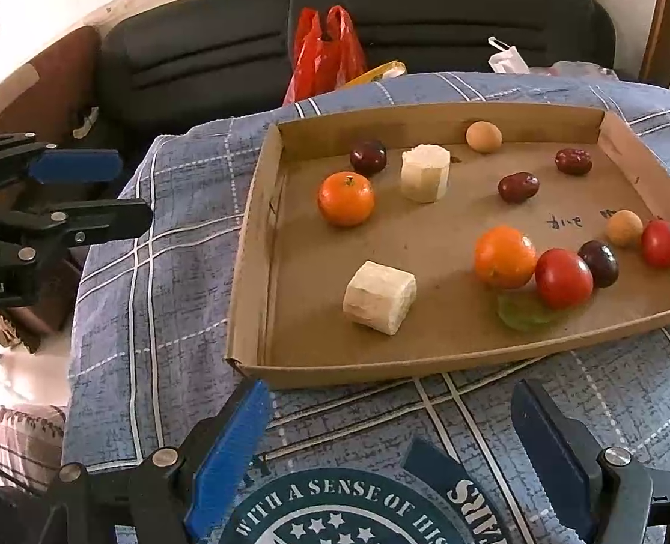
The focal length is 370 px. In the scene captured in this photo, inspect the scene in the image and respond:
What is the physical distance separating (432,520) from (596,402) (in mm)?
101

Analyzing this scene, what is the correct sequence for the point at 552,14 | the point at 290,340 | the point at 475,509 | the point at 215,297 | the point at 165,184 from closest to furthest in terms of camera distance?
the point at 475,509 < the point at 290,340 < the point at 215,297 < the point at 165,184 < the point at 552,14

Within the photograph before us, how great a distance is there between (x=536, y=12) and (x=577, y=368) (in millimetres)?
1147

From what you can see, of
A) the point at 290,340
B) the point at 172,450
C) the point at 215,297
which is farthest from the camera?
the point at 215,297

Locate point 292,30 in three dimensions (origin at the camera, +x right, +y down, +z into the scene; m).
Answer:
(-0.153, -0.720, 0.940)

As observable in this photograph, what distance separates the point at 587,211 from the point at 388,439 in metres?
0.208

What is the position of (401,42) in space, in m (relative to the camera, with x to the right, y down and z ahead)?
(0.170, -0.675, 0.927)

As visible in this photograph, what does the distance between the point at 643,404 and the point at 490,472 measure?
0.096 metres

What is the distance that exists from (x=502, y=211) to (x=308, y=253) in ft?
0.431

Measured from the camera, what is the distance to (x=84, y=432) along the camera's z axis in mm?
169

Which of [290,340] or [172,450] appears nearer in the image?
[172,450]

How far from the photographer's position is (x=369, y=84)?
0.340m

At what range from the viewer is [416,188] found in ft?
0.769

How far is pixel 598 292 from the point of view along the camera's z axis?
17.8 centimetres

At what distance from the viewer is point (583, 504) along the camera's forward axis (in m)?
0.054

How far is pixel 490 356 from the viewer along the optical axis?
13.9 centimetres

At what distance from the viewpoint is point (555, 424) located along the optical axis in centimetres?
7.6

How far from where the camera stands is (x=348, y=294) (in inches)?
7.02

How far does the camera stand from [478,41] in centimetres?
87.9

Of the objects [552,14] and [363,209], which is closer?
[363,209]

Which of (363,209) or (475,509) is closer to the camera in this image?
(475,509)

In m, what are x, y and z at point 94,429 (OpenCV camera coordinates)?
(-0.145, 0.088, 0.170)

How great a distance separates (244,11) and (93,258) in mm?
1065
